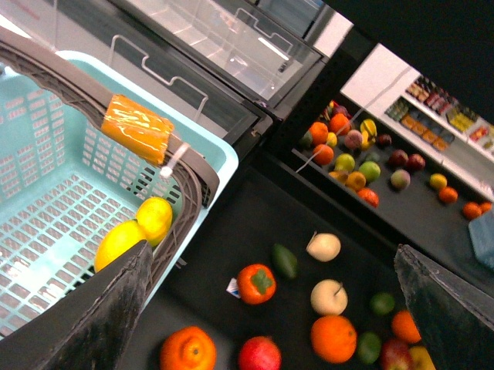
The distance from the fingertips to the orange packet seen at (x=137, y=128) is 5.9 in.
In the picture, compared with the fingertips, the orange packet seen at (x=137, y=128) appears higher.
